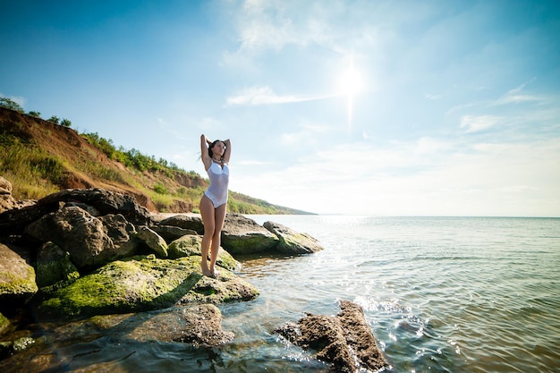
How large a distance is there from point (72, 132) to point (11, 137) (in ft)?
17.3

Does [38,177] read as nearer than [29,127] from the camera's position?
Yes

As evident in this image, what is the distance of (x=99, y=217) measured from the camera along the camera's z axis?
6312 mm

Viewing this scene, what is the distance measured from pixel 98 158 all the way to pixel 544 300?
101ft

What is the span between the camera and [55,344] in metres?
2.91

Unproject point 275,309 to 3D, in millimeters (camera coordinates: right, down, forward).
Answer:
(-89, 2239, 4500)

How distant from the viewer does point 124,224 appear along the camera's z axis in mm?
6590

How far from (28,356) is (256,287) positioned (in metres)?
3.93

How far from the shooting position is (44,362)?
2549mm

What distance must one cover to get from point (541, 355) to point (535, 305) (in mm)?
2838

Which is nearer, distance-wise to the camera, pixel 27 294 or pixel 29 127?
pixel 27 294

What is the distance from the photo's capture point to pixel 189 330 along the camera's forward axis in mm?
3342

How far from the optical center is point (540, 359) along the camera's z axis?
3375 millimetres

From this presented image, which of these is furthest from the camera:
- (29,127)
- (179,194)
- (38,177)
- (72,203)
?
(179,194)

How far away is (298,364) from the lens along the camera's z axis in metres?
2.81

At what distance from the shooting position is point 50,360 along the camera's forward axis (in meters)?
2.61

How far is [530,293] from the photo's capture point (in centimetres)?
625

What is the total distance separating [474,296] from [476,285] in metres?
1.20

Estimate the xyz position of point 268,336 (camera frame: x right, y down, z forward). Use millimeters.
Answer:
(-156, 2097, 3461)

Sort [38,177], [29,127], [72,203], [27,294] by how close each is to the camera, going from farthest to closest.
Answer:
1. [29,127]
2. [38,177]
3. [72,203]
4. [27,294]

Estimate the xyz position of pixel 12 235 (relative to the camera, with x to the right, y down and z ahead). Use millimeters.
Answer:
(-5952, 1093, 5512)

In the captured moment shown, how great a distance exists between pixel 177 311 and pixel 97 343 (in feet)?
3.62

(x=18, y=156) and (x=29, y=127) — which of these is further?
(x=29, y=127)
